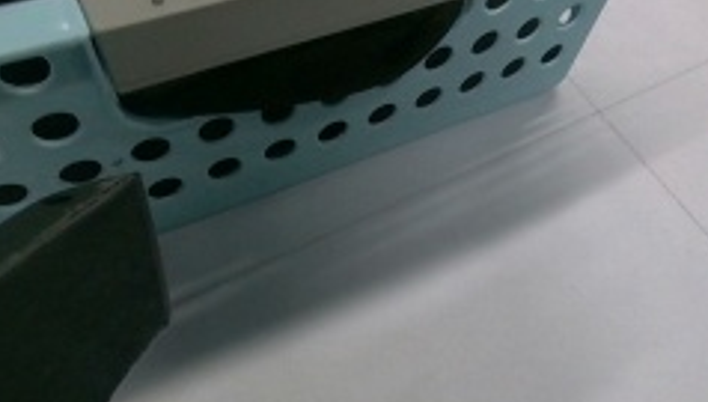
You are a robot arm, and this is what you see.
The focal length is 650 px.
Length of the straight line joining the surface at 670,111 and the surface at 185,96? approx. 16.3cm
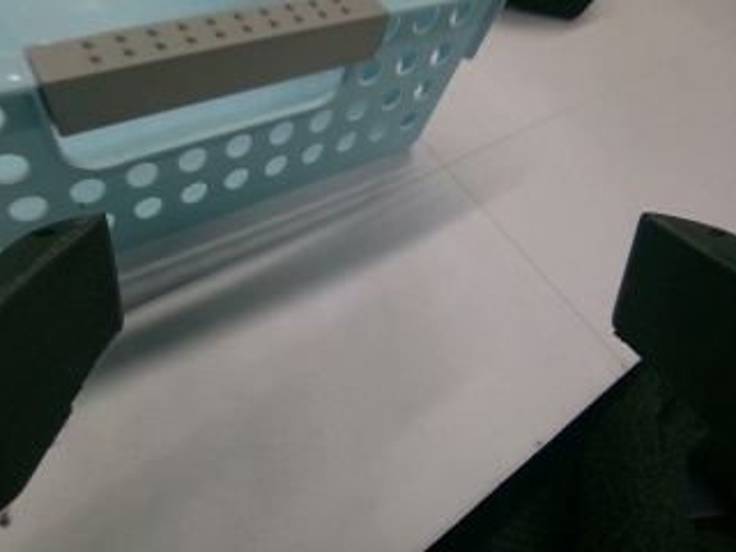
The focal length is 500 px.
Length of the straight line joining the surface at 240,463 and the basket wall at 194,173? approx. 8.7cm
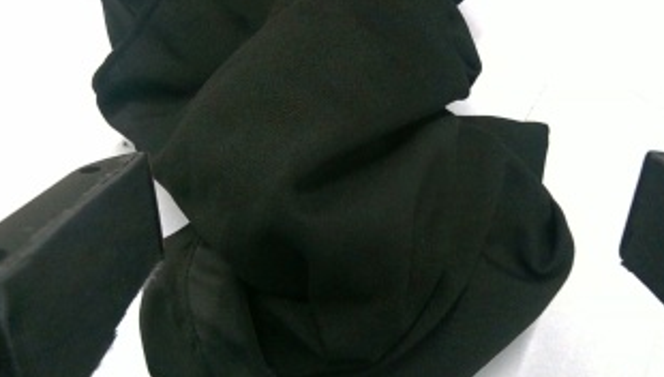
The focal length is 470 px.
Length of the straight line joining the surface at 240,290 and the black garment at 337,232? approx. 3.6cm
